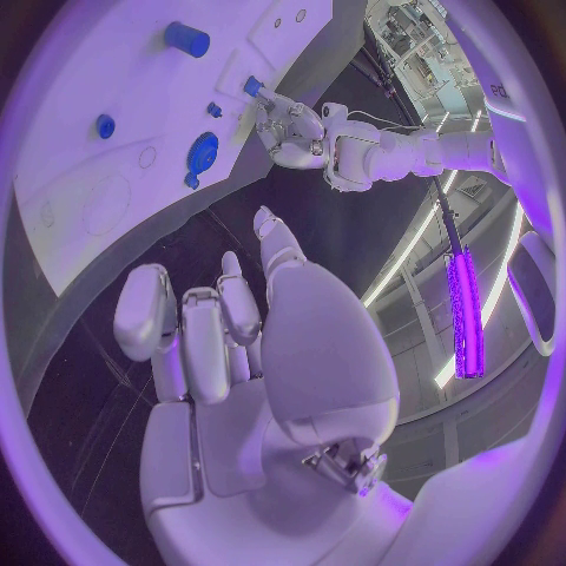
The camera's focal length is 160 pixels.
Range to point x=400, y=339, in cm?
Maybe 218.2 centimeters.

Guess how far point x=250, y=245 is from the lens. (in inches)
Roughly 39.0 inches.

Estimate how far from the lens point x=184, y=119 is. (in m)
I'd estimate 0.134 meters.

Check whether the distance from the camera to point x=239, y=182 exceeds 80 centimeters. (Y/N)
N

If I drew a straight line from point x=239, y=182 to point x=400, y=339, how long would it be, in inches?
It's about 116.8 inches.

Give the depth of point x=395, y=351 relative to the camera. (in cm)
Maybe 218.0 centimeters.

